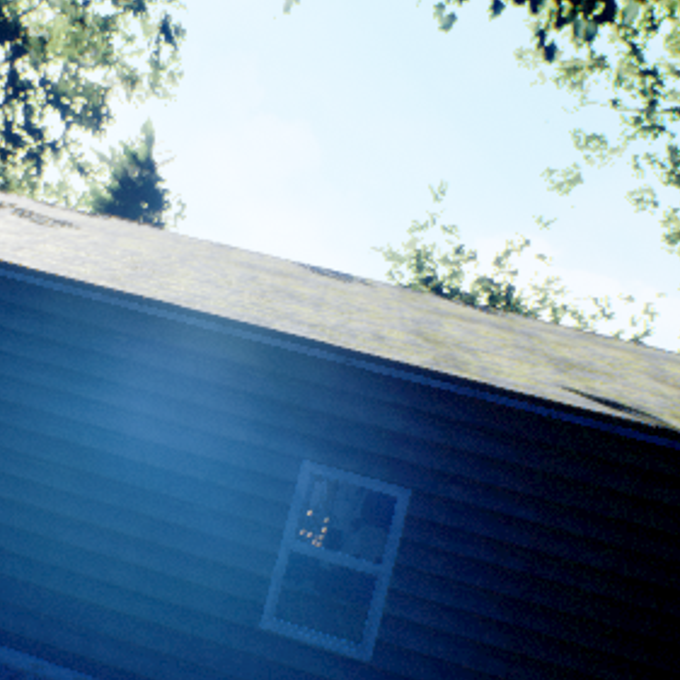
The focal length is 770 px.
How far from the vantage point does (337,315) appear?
26.1ft

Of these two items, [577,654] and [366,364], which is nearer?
[366,364]

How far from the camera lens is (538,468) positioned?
24.8ft

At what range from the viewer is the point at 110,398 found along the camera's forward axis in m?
7.38

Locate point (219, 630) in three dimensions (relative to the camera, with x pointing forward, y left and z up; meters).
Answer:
(7.09, 1.14, -2.71)

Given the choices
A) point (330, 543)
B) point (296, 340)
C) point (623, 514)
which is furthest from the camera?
point (330, 543)

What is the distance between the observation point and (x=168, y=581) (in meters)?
7.13

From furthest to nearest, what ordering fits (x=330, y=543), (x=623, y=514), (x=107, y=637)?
(x=330, y=543)
(x=623, y=514)
(x=107, y=637)

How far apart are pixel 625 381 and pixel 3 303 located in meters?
6.35

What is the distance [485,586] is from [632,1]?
8.72m

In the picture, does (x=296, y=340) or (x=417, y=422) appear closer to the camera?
(x=296, y=340)

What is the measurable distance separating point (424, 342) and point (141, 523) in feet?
10.5

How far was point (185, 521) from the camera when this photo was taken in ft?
23.7

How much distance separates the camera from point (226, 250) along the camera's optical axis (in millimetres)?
12208

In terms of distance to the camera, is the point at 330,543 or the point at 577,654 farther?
the point at 330,543

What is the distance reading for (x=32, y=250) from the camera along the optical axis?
23.5 ft

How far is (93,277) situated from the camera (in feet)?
21.4

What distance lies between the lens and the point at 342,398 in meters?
7.53

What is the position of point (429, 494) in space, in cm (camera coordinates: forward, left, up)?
(744, -79, -144)

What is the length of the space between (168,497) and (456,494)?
106 inches

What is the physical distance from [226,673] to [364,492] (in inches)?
407

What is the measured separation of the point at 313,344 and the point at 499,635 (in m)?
3.21

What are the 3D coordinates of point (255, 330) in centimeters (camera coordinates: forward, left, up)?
(630, 71, 8)
